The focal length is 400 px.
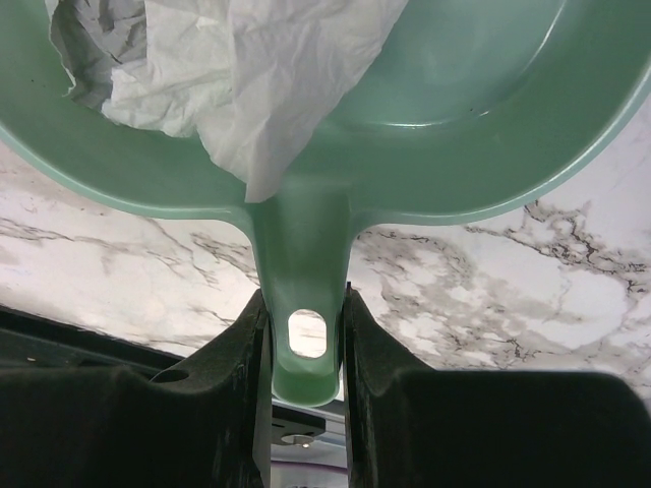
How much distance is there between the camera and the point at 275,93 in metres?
0.079

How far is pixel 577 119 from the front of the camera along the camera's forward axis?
0.295 ft

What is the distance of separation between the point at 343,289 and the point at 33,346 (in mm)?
230

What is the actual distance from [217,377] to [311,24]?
66mm

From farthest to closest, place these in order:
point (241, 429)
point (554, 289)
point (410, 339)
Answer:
point (410, 339) > point (554, 289) > point (241, 429)

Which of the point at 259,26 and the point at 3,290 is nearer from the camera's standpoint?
the point at 259,26

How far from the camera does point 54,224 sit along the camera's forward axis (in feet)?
0.503

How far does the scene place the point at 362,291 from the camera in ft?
0.605

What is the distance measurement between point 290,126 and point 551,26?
0.069 meters

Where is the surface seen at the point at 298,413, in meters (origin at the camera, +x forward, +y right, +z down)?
(0.329, -0.025, 0.138)

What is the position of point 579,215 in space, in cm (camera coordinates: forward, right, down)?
(14.3, 9.1, -1.1)

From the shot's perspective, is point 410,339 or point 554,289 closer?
point 554,289

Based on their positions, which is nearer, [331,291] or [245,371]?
[245,371]

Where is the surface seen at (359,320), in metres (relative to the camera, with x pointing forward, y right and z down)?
(0.105, 0.008, 0.020)

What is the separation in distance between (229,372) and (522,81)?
0.101 meters

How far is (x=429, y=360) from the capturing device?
243mm

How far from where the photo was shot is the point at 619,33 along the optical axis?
0.271 feet

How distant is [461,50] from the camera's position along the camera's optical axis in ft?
0.333

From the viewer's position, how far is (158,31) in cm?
8.1

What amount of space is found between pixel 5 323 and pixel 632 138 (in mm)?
307

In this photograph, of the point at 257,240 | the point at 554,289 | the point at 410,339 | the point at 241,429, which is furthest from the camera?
the point at 410,339

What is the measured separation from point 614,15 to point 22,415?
11.7cm

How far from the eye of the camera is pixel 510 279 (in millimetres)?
175
